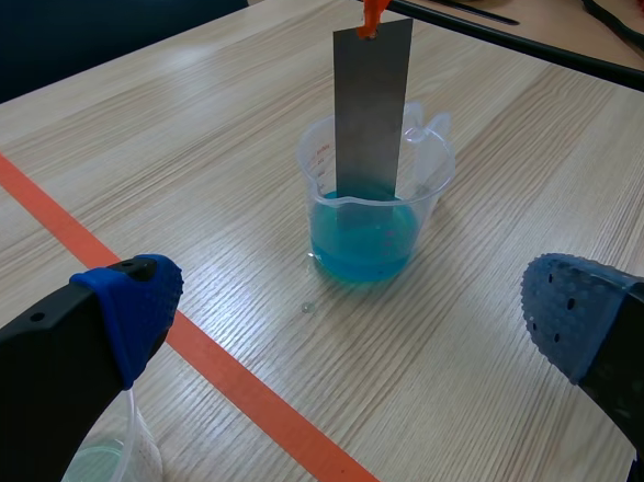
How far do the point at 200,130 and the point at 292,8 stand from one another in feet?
1.06

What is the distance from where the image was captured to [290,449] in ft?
0.74

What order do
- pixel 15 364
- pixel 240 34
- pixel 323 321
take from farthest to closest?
pixel 240 34 → pixel 323 321 → pixel 15 364

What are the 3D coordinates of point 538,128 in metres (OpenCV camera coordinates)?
(0.218, -0.114, 0.438)

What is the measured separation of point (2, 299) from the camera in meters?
0.28

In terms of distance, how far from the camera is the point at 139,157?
39.0 centimetres

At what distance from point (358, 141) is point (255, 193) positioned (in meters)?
0.14

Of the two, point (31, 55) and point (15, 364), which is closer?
point (15, 364)

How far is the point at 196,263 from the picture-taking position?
1.015 feet

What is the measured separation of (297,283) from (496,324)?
135mm

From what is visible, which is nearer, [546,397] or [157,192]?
[546,397]

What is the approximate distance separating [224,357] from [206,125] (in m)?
0.25

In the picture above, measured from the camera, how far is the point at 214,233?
32.9 cm

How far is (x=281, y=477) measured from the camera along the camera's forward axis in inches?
8.55

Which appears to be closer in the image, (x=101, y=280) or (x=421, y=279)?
(x=101, y=280)

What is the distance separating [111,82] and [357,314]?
39.1 cm

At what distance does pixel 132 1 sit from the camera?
54.5 cm

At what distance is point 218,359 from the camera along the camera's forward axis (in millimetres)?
259

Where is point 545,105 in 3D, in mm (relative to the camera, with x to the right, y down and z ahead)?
(242, -147, 469)

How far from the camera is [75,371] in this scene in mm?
77

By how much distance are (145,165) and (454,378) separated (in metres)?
0.31

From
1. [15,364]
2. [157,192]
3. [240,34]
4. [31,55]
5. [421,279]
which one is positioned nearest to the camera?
[15,364]

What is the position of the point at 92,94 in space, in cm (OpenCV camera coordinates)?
(-24.4, -15.6, 45.7)
